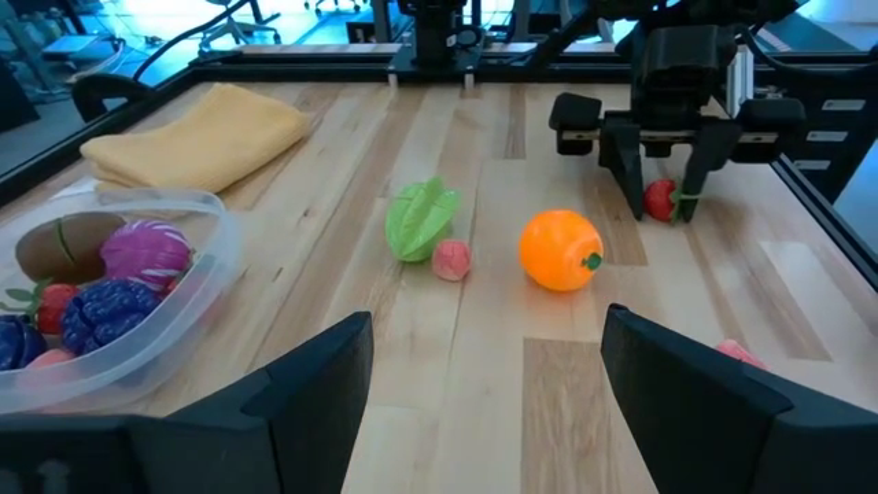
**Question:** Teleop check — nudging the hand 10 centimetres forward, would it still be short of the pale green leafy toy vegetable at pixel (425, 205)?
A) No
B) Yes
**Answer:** B

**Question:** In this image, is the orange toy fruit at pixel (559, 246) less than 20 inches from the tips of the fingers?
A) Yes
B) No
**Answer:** A

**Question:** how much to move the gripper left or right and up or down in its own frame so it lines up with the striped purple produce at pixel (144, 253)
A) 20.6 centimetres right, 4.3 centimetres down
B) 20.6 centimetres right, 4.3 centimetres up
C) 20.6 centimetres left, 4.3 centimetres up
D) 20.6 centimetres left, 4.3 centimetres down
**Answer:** D

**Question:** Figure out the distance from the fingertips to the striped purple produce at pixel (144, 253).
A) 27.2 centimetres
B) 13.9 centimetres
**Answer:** A

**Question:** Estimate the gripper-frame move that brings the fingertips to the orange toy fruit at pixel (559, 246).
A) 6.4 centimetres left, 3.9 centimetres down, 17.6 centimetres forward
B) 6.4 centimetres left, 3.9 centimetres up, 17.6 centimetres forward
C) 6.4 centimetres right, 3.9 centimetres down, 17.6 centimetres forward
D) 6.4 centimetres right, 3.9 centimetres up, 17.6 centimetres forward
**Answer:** C

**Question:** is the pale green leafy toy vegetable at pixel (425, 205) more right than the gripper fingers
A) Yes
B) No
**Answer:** B

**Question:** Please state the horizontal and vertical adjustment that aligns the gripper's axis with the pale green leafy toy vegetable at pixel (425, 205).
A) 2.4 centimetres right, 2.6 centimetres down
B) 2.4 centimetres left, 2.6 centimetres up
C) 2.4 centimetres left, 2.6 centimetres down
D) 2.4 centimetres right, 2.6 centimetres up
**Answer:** C

